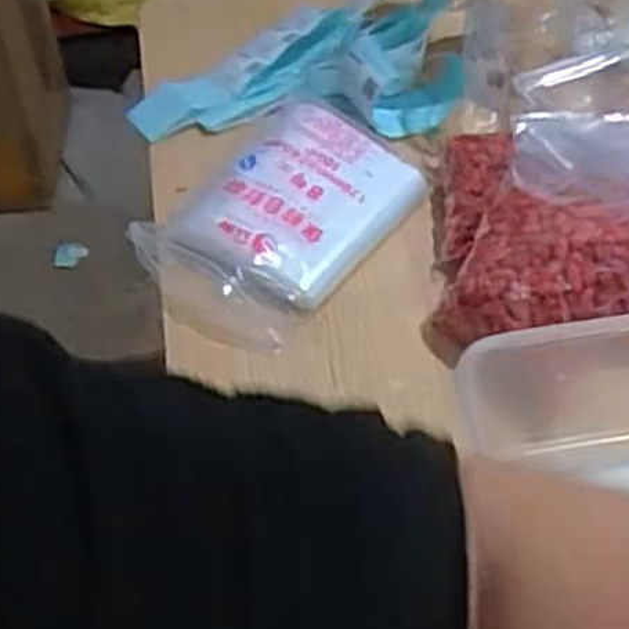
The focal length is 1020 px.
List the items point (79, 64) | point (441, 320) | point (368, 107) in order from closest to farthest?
1. point (441, 320)
2. point (368, 107)
3. point (79, 64)

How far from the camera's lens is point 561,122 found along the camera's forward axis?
2.790ft

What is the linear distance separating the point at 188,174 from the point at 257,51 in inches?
7.01

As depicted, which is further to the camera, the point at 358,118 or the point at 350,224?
the point at 358,118

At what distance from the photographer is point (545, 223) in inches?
30.26

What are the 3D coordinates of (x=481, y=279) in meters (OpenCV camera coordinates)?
(0.127, -0.026, 0.770)

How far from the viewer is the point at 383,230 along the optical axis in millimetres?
887

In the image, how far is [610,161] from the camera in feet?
2.742

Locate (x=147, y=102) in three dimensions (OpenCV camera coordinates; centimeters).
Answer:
(-17.4, -22.0, 107.4)

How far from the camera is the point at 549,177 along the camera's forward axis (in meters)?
0.841

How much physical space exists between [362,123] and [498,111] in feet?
0.458

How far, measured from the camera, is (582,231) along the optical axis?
2.428 ft

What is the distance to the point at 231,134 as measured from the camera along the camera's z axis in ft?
3.367

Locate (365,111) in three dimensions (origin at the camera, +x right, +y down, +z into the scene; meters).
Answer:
(0.051, -0.202, 1.021)

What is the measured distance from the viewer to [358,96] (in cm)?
100.8

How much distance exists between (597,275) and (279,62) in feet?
1.521

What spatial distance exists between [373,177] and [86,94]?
1.973 m

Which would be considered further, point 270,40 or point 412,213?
point 270,40

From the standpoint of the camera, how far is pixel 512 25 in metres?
0.969

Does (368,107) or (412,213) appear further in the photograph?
(368,107)

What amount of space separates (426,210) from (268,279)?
16.4 cm

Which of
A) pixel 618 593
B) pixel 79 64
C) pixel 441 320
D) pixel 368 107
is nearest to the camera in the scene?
pixel 618 593

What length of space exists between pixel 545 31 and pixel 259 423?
776 millimetres
